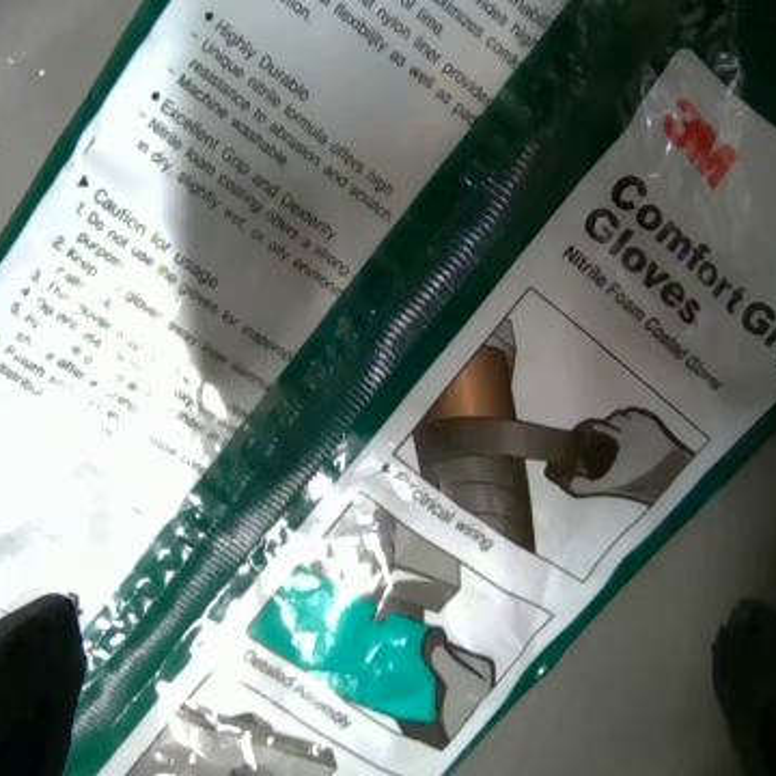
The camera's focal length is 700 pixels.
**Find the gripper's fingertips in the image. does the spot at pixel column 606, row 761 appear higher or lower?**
lower

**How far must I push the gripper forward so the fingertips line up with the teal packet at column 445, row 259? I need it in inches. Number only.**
2.2

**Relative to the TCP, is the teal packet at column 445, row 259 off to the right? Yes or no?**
yes

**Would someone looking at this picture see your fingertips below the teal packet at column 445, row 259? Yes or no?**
yes

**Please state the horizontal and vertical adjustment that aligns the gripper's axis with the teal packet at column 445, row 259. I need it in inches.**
0.4 to the right, 1.4 up

